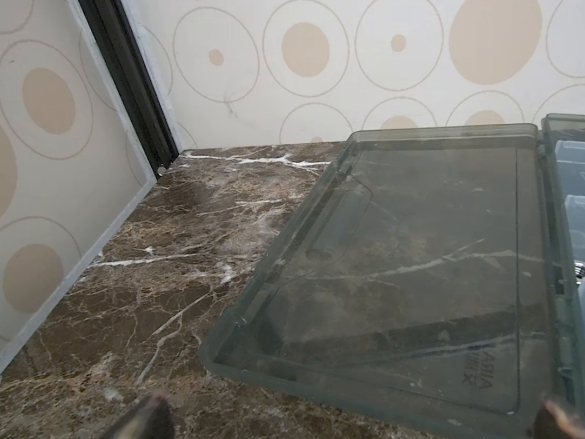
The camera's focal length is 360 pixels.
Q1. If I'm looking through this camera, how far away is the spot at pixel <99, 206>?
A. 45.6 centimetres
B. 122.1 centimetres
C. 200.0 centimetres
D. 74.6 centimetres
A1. A

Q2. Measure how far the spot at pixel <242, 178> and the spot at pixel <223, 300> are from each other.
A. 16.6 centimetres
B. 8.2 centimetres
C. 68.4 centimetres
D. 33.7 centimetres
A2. A

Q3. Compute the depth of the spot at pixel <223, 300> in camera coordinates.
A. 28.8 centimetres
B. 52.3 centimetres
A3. A

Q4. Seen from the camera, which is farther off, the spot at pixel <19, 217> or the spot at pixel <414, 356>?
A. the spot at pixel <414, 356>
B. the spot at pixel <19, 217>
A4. B

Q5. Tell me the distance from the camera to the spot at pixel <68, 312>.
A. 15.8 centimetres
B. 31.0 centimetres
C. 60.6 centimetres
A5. B

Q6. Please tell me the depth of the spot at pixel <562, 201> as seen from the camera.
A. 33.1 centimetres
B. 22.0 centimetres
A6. B

